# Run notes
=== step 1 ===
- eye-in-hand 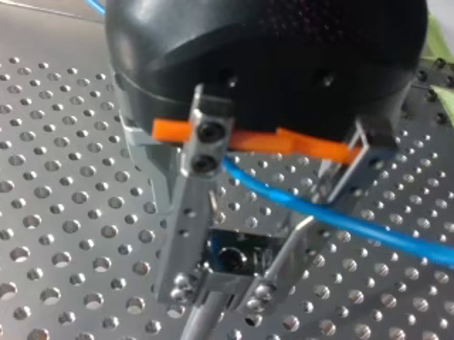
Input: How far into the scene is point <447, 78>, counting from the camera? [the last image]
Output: 422 millimetres
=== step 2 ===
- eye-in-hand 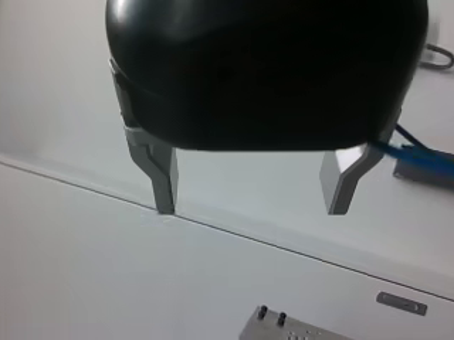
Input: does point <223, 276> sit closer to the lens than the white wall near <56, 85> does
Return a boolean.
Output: true
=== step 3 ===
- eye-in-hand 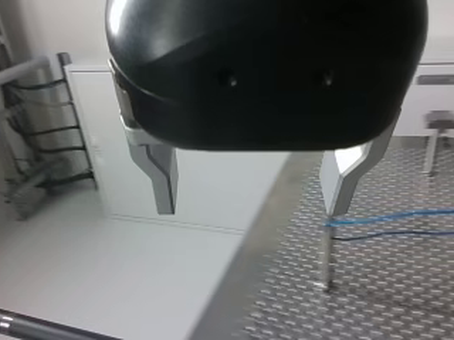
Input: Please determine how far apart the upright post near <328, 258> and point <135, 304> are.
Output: 1093 millimetres
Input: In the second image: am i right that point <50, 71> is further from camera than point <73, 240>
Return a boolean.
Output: true
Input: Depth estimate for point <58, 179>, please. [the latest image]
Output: 2185 millimetres
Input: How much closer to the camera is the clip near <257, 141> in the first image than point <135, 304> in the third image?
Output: 1377 millimetres
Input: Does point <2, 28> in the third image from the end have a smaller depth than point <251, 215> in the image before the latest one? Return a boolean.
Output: true
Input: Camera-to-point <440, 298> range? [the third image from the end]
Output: 253 millimetres
